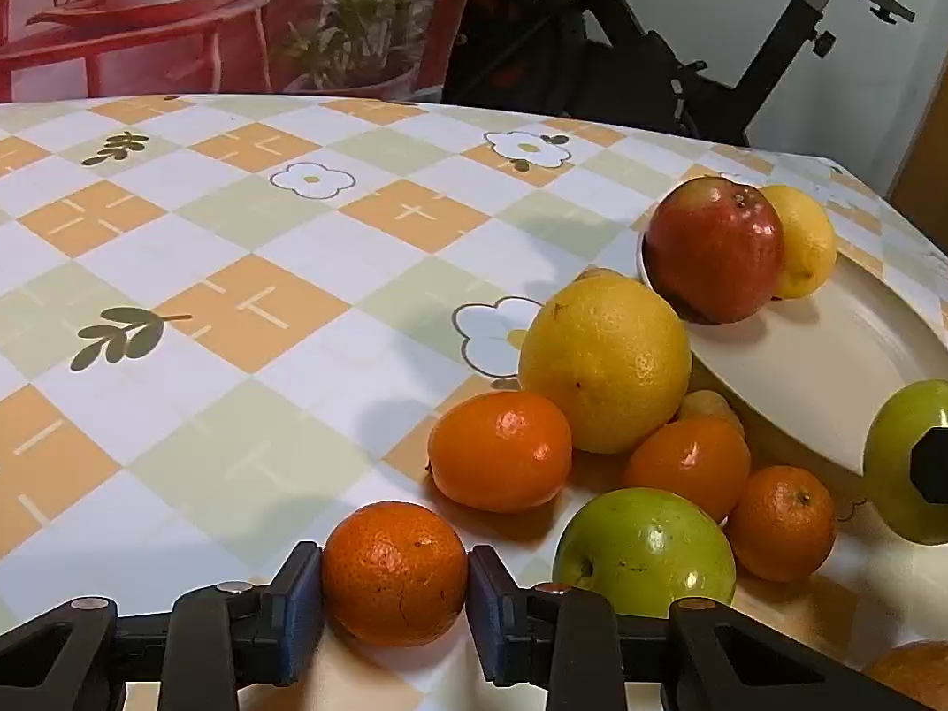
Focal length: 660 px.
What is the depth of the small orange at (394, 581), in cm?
14.8
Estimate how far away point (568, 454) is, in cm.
18.3
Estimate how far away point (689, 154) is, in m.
0.446
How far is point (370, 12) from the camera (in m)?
0.986
